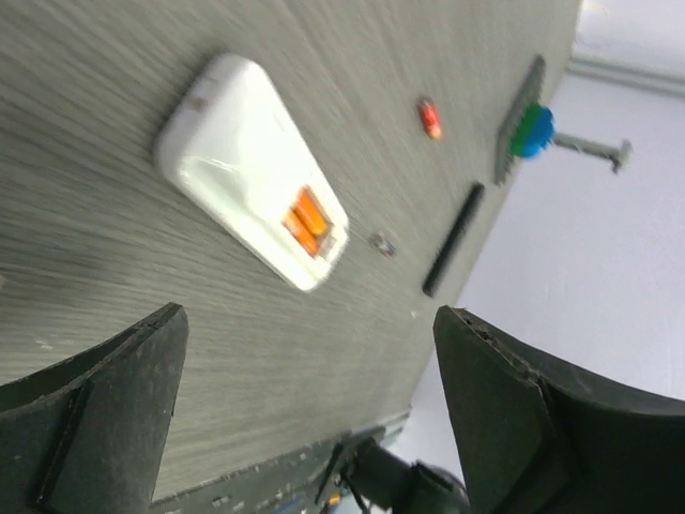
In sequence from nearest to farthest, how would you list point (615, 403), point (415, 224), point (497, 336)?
1. point (615, 403)
2. point (497, 336)
3. point (415, 224)

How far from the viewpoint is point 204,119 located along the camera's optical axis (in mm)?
140

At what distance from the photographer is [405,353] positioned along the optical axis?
622mm

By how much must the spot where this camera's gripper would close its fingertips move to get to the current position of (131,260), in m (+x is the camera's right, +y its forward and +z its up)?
(-0.065, 0.008, 0.017)

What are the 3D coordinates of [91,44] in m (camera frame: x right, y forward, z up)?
(-0.065, 0.117, 0.055)

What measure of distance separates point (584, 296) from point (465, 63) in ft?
1.912

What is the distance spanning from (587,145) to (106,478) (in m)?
0.690

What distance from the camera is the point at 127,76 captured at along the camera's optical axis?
0.130 meters

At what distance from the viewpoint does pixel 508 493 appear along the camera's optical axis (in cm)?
9.6

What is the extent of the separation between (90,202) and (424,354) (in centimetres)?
68.5

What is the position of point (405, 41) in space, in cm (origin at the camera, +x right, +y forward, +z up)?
(3.6, 26.7, 12.4)

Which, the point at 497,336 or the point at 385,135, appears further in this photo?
the point at 385,135

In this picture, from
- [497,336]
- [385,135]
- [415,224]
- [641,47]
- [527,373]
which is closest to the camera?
[527,373]

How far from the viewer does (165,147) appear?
0.142m

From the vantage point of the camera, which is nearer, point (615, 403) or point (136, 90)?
point (615, 403)

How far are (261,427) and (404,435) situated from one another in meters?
0.620

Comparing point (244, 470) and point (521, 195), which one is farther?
point (521, 195)

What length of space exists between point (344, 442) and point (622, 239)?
61.2 cm

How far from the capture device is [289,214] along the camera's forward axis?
0.193 m

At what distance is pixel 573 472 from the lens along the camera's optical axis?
2.85 inches

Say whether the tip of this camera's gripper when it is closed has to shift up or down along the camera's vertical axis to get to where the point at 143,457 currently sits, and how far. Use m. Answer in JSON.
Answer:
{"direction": "down", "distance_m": 0.029}

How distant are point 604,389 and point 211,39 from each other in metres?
0.146

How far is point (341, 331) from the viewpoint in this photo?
1.211 ft

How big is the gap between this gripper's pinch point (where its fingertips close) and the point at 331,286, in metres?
0.168

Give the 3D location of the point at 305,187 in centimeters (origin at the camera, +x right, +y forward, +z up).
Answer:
(-1.6, 19.6, 2.9)

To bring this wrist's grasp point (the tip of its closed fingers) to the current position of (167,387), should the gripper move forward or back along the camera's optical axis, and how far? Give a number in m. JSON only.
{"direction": "back", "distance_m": 0.026}

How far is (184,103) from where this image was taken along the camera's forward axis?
148mm
